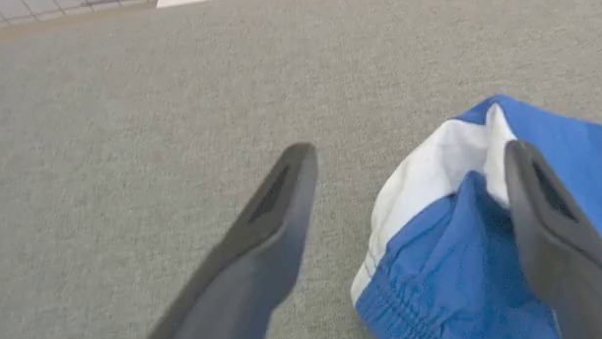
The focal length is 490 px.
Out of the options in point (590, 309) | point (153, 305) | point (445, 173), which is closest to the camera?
point (590, 309)

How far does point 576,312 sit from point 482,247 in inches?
3.53

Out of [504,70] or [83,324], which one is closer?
[83,324]

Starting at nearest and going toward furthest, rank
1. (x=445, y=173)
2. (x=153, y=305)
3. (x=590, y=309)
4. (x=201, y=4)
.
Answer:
(x=590, y=309), (x=445, y=173), (x=153, y=305), (x=201, y=4)

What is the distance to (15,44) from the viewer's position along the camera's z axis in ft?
1.19

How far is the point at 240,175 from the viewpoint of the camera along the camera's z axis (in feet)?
0.79

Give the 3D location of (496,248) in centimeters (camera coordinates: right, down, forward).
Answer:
(6.5, 2.7, 15.4)

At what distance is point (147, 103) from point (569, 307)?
257 millimetres

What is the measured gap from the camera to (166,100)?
11.17 inches

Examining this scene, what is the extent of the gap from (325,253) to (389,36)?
143 millimetres

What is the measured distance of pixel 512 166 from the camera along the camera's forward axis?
0.306 ft

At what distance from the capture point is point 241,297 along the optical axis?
76 mm

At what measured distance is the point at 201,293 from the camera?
0.07 metres

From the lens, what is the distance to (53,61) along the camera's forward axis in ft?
1.09

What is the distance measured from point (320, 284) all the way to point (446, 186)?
0.218ft

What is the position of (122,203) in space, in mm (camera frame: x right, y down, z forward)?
(-83, 15, 247)

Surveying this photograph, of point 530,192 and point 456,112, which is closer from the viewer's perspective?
point 530,192

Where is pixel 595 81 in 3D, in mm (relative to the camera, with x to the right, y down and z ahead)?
(154, -46, 226)

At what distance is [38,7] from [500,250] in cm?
91.8

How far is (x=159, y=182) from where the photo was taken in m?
0.25

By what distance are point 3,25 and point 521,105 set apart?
0.95 metres

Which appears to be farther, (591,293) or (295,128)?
(295,128)

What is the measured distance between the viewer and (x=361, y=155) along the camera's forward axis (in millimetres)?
231
